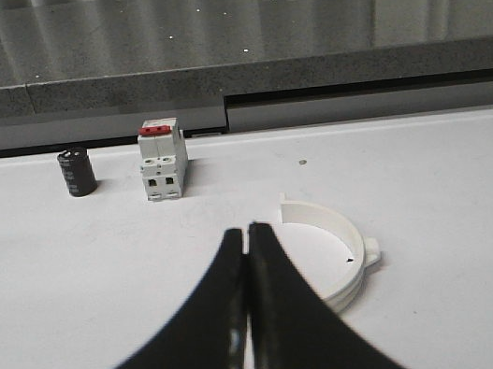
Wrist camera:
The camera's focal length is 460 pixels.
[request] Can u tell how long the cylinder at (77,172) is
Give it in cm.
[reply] Roughly 5.3 cm.
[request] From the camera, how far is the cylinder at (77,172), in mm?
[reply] It's roughly 489 mm from the lens.
